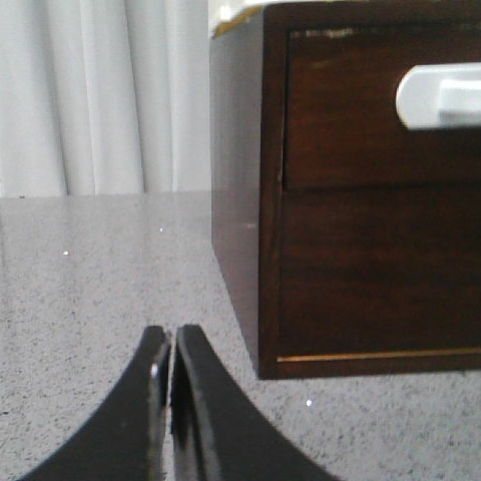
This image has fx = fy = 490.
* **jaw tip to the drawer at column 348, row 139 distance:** 7.5 in
